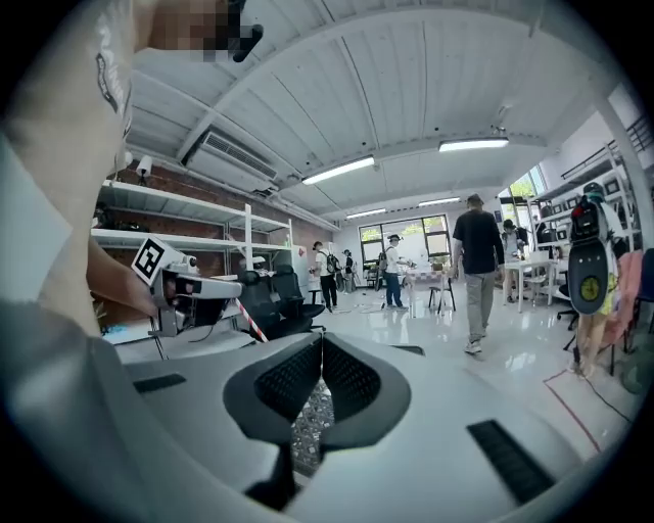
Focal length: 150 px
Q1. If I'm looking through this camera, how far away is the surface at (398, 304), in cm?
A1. I'd estimate 315.9 centimetres.

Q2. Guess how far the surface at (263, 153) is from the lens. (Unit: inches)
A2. Roughly 81.6 inches from the viewpoint.

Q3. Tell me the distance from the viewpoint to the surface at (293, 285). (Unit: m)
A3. Approximately 2.474 metres.

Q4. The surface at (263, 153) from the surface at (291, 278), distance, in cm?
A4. About 209.0 centimetres apart.

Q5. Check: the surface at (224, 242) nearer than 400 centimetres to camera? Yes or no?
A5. Yes.

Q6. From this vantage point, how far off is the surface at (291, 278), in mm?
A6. 2516 millimetres or so.

